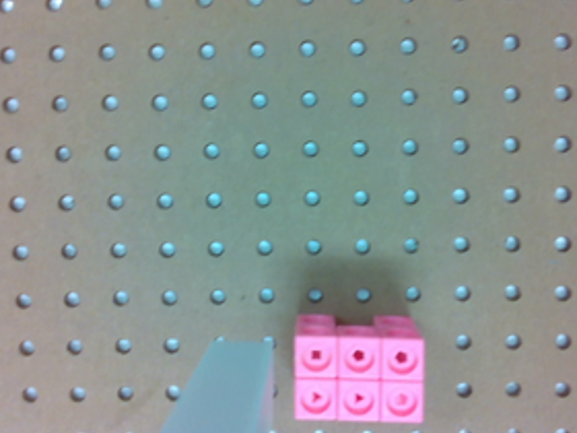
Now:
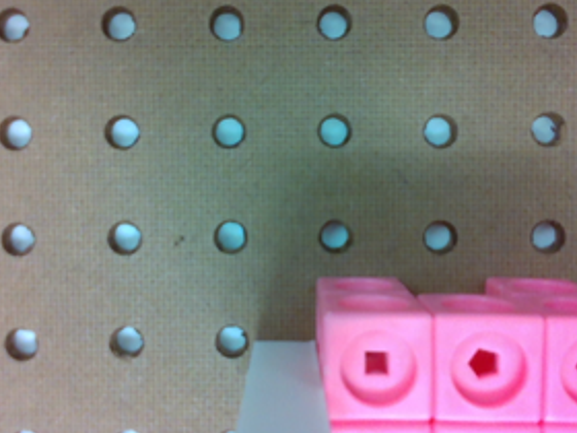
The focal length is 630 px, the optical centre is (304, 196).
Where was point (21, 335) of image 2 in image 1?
[170, 341]
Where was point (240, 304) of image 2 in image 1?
[271, 326]
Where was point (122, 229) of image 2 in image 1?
[216, 292]
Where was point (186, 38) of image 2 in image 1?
[245, 206]
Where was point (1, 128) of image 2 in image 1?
[160, 247]
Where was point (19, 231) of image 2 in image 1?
[169, 294]
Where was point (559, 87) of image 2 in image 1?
[416, 227]
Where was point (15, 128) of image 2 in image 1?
[166, 246]
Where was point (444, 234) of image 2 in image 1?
[365, 293]
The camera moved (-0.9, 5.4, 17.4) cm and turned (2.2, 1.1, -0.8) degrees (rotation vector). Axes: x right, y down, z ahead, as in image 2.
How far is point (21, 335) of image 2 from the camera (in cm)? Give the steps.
Match in image 1: (170, 341)
Lens distortion: small
With the camera's turn undone = (170, 341) rotated by (-2.2, -1.1, 0.8) degrees = (154, 365)
Disparity in x = 154 - 21 = 133 px
Pixels from centre = 154 - 304 = -150 px
Depth = (focal length × move right - pixels from centre × move ahead) / disparity = (630 × (-0.9) - (-150) × 17.4) / 133 = (-567 - (-2610)) / 133 = 2043 / 133 = 15.4 cm
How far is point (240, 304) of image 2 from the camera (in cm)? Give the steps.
Match in image 1: (271, 326)
Lens distortion: small
With the camera's turn undone = (271, 326) rotated by (-2.2, -1.1, 0.8) degrees = (257, 351)
Disparity in y = 351 - 304 = 47 px
Pixels from centre = 351 - 196 = 155 px
Depth = (focal length × move down - pixels from centre × move ahead) / disparity = (630 × 5.4 - 155 × 17.4) / 47 = (3402 - 2697) / 47 = 705 / 47 = 15.0 cm
